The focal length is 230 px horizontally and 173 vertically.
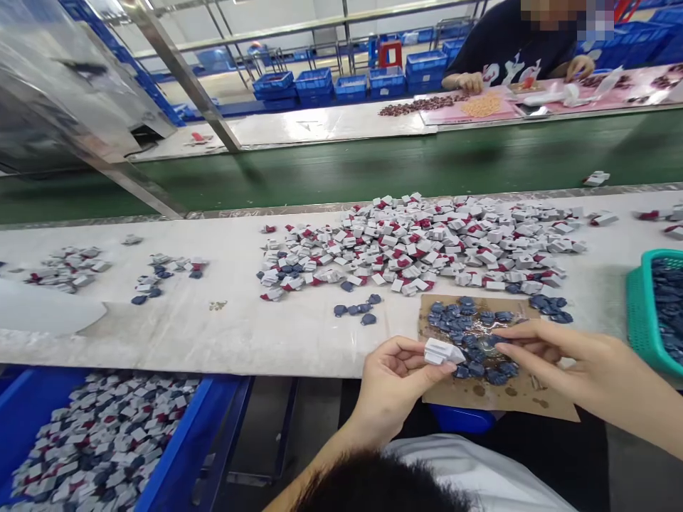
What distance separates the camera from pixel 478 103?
0.76 metres

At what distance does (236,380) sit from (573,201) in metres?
0.84

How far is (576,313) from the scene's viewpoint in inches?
11.73

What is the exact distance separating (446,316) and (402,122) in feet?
2.83

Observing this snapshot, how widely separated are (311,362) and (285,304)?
12.4cm

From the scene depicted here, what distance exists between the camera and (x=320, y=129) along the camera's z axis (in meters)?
0.85

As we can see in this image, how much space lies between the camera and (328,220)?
18.83 inches

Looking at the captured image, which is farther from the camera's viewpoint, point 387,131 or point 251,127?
point 251,127

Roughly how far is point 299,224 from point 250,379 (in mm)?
487

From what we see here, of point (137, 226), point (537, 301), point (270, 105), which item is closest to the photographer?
point (537, 301)

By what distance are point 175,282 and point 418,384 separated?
1.570ft

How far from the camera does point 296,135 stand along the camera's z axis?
82.6 cm

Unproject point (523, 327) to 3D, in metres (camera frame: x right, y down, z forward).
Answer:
(0.155, 0.081, 0.182)

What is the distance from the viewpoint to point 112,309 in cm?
43.4

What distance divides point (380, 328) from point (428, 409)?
0.29m

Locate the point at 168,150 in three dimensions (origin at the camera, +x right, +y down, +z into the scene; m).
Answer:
(-0.686, -0.559, 0.942)

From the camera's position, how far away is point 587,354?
148 millimetres

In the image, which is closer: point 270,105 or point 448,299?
point 448,299

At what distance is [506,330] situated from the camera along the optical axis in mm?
192

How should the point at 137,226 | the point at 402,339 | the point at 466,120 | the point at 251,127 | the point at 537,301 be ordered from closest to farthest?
the point at 402,339 → the point at 537,301 → the point at 137,226 → the point at 466,120 → the point at 251,127

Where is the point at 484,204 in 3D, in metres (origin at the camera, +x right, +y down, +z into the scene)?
(0.270, -0.128, 0.413)

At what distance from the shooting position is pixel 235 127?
3.183 ft

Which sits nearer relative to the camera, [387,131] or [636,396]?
[636,396]
